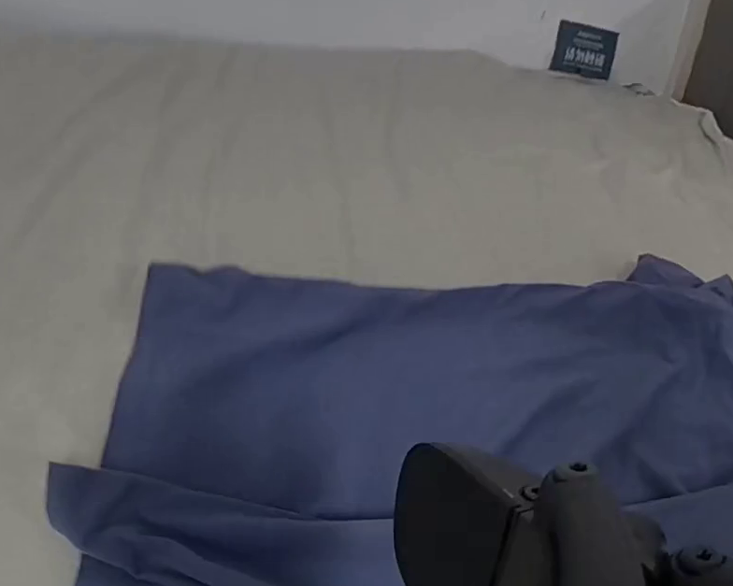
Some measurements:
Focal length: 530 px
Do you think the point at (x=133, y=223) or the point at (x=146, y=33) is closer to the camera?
The point at (x=133, y=223)
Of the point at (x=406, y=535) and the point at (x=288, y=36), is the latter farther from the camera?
Yes
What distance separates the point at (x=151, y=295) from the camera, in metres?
0.381 metres
